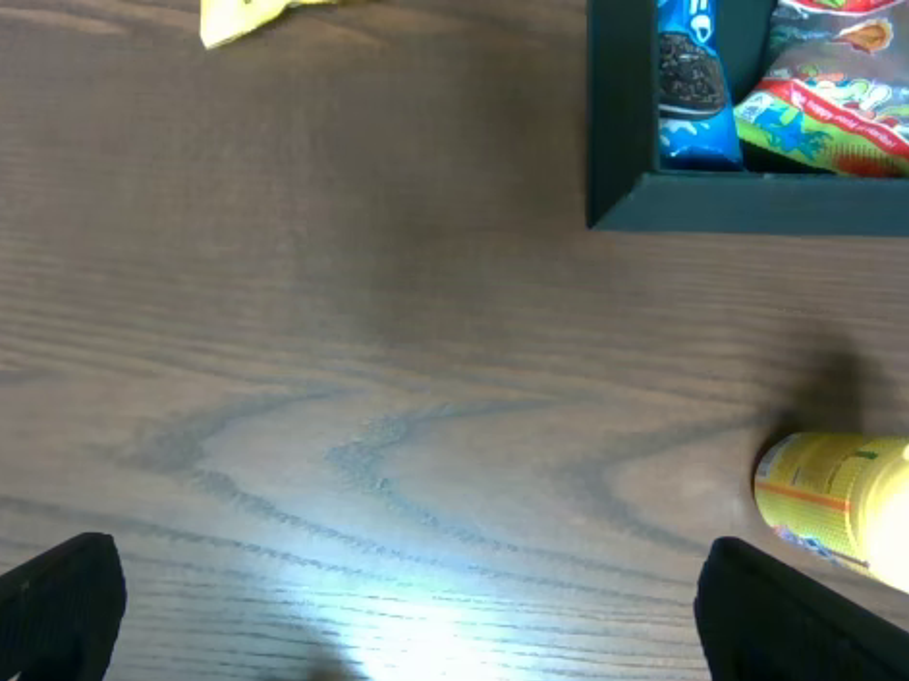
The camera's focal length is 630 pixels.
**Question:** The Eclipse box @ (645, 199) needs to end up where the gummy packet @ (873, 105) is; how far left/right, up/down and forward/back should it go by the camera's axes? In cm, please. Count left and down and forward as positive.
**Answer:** [-10.1, -4.3, 0.4]

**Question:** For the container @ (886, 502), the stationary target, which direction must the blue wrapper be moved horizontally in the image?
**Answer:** right

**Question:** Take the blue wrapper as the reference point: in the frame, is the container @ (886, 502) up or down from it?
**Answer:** down

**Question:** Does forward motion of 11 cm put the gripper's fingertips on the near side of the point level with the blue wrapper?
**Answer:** yes

